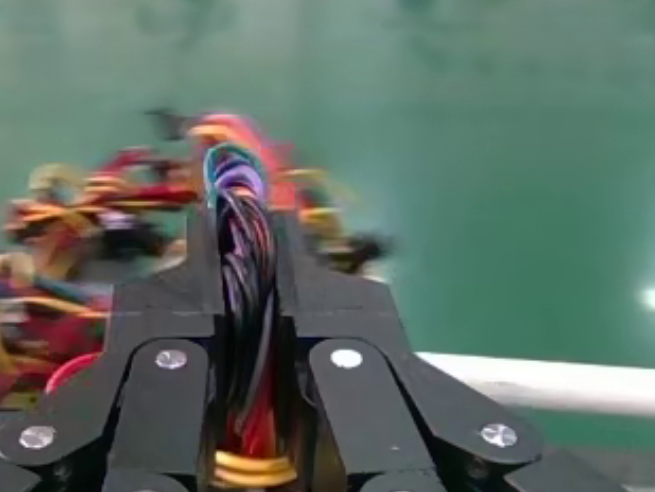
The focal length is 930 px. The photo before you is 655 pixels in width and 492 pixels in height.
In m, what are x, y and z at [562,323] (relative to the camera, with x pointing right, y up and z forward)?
(0.475, -0.160, 2.023)

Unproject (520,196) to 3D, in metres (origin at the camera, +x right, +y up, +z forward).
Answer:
(0.474, 0.128, 2.447)

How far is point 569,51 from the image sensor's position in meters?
3.231

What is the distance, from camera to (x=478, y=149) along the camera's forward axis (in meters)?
2.649

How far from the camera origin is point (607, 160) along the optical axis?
8.567 ft

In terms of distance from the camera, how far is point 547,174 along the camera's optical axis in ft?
8.313

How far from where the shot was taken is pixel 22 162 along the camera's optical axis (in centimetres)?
271.6

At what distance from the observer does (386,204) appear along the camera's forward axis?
7.817 feet

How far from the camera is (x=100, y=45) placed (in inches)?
137.07

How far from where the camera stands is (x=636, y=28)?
341.5 cm

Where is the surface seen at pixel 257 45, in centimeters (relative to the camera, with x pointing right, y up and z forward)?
(-26.7, 73.5, 338.3)

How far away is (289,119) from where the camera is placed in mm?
2838
